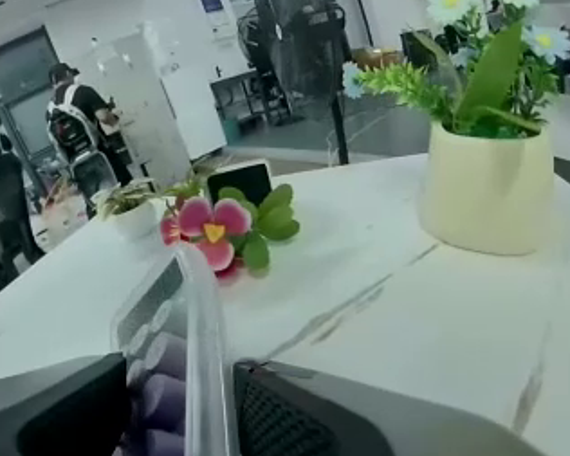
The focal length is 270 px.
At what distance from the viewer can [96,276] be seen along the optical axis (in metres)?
0.27

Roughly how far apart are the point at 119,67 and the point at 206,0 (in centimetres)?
166.0

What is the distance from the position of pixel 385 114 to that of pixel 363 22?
13.435ft

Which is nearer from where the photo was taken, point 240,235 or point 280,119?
point 240,235

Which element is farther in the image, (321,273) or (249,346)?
(321,273)

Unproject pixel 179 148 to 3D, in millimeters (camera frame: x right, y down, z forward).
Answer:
(-1162, -928, 2885)

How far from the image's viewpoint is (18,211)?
0.73 m

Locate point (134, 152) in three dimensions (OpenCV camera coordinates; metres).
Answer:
(-1.569, -0.842, 2.549)

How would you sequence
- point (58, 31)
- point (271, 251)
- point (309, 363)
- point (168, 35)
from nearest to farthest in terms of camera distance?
point (309, 363)
point (271, 251)
point (58, 31)
point (168, 35)

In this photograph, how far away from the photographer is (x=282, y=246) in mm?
253

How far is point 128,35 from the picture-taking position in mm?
2167

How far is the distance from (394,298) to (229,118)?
3348mm

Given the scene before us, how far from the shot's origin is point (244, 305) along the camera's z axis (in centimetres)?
20.0

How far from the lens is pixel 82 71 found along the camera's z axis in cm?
197.4

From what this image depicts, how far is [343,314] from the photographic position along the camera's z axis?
0.600 ft

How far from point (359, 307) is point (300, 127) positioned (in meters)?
3.04

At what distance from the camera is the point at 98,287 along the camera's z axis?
0.25 meters

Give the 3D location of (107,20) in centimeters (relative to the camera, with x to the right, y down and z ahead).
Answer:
(-181.6, -246.0, 219.6)

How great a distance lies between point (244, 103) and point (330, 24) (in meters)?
2.84

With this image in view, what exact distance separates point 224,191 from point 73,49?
3.49 meters

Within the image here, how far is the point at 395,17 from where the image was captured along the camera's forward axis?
17.350 ft

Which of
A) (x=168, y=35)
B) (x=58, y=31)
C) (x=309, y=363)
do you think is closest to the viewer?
(x=309, y=363)

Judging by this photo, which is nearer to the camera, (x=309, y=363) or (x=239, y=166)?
(x=309, y=363)
